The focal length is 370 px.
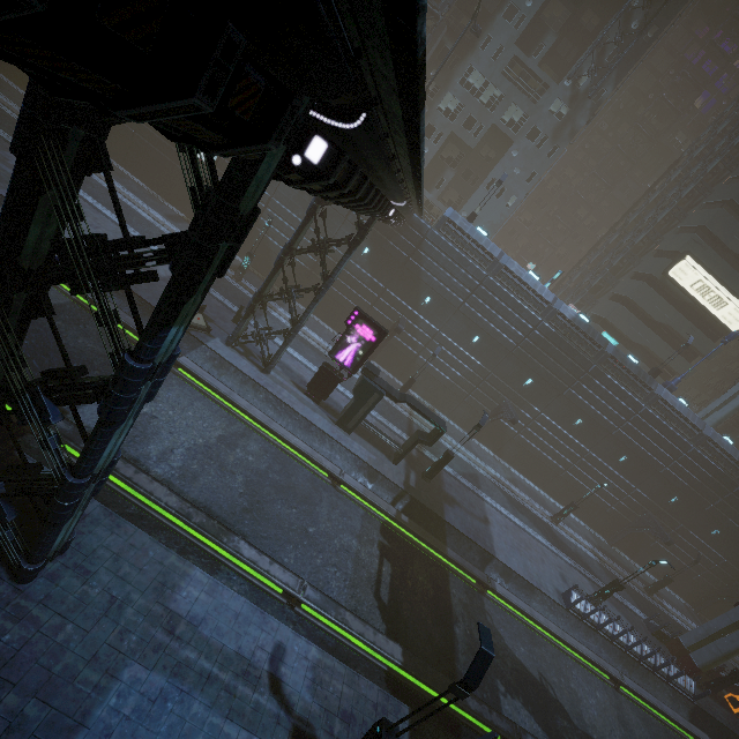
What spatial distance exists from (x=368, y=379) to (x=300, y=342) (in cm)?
865

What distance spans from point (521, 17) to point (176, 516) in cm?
4997

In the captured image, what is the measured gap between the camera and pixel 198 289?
5.82 m

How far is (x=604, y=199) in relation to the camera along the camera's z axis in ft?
195

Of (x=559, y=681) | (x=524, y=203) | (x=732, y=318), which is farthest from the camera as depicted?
(x=524, y=203)

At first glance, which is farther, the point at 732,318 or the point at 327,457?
the point at 732,318

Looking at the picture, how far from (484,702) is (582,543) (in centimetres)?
2325

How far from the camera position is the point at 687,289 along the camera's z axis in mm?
38781

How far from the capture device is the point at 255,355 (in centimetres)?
2186

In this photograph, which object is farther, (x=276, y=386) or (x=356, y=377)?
(x=356, y=377)

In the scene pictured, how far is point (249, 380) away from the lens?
19844mm

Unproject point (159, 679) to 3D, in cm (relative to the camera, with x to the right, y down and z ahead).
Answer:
(-480, 711, 847)

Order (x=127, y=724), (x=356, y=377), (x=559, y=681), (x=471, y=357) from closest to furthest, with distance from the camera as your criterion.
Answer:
(x=127, y=724) → (x=559, y=681) → (x=356, y=377) → (x=471, y=357)

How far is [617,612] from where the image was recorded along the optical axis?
26094 mm

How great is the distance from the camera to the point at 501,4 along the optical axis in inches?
1394

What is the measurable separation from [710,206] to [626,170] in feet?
82.4

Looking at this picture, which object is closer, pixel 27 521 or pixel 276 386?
pixel 27 521

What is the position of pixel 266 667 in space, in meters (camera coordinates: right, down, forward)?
(-2.79, 8.05, 9.97)

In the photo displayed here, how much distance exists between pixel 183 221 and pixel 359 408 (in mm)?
23048

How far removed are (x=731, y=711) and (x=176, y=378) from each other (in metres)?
42.2

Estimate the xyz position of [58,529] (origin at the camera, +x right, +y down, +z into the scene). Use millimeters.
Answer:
(-6507, 3344, 7727)

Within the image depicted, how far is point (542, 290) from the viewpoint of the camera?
101 feet

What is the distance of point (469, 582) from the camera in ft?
64.9
